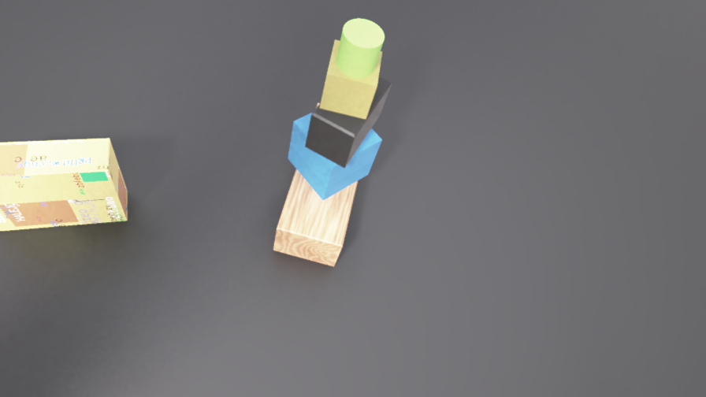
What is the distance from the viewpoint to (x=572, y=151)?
545 millimetres

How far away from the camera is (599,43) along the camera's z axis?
65.7 centimetres

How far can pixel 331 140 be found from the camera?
34.5 cm

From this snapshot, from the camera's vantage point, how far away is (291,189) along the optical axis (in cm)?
40.3

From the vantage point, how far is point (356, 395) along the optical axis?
1.214 ft

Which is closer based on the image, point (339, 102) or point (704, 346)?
point (339, 102)

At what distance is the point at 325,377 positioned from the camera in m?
0.37

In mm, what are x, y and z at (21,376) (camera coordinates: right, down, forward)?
(-220, 118, 334)

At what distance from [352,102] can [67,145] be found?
199mm

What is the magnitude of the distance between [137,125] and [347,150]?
0.22 meters

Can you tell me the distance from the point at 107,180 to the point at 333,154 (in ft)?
0.52

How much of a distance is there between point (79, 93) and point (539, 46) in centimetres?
51.8

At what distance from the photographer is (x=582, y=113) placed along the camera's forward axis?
58.1 cm

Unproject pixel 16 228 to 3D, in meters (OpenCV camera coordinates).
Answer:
(-0.254, 0.022, 0.380)

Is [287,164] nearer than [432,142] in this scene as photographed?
Yes

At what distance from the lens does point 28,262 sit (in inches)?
14.65

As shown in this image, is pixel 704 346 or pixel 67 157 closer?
pixel 67 157
